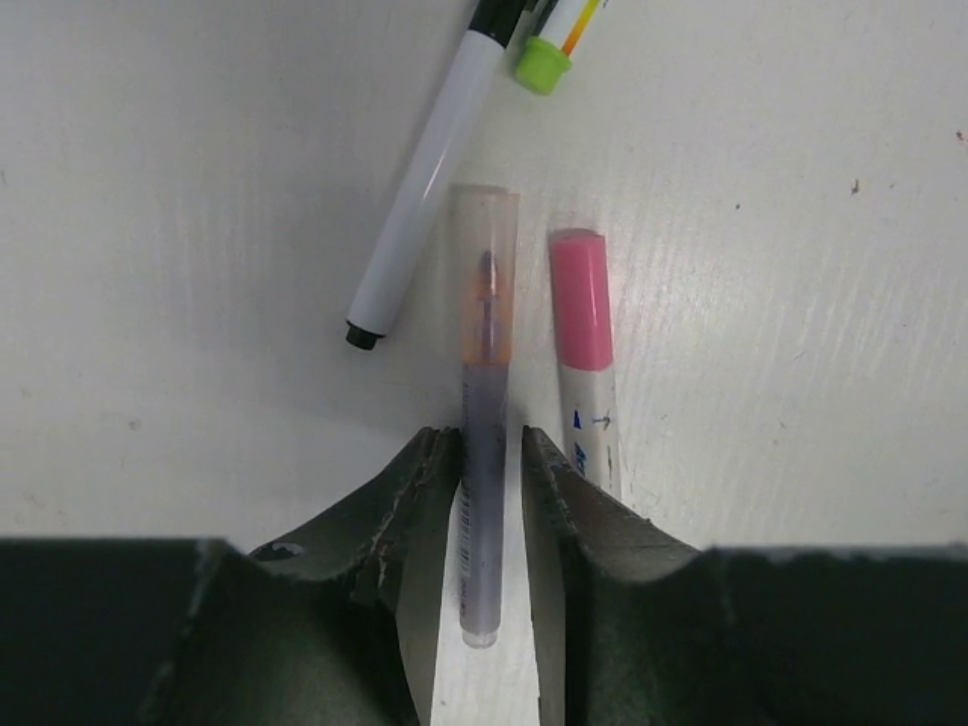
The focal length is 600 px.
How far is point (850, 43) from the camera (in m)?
0.133
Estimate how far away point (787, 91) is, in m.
0.134
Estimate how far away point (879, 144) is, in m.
0.139
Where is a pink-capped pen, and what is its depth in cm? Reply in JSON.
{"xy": [586, 301], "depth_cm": 13.5}
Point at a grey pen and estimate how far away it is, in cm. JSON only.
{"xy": [484, 363], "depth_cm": 14.3}
